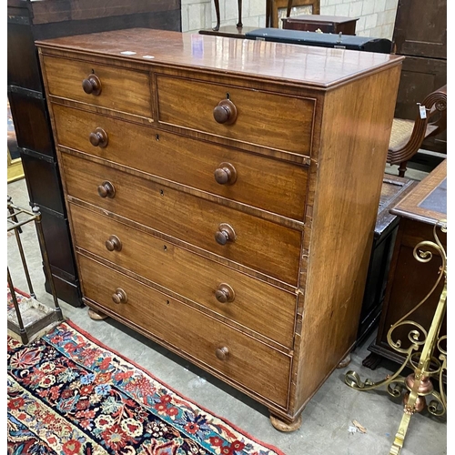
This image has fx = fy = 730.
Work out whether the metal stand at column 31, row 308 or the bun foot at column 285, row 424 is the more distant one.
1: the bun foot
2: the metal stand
2
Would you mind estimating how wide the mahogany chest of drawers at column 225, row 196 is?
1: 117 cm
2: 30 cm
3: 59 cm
1
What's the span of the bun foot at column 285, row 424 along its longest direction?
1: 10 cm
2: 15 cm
1
